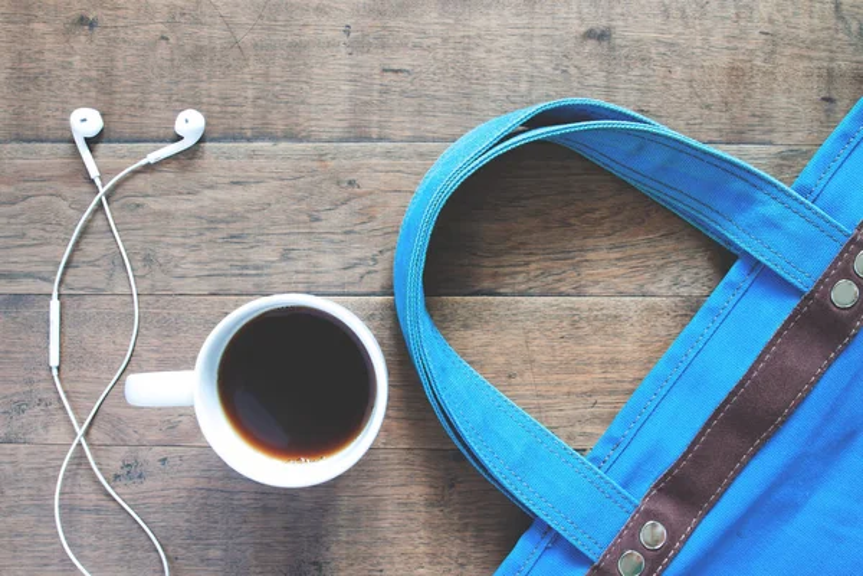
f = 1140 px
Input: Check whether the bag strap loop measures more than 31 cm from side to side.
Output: no
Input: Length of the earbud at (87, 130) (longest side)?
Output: about 3.3 cm
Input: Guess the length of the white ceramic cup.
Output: about 10.9 cm
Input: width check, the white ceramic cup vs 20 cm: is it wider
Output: no
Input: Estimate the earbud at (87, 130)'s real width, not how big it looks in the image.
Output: about 1.5 cm
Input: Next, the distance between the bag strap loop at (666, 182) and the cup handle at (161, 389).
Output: about 25.0 cm
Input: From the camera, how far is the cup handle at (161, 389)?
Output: about 47.1 cm
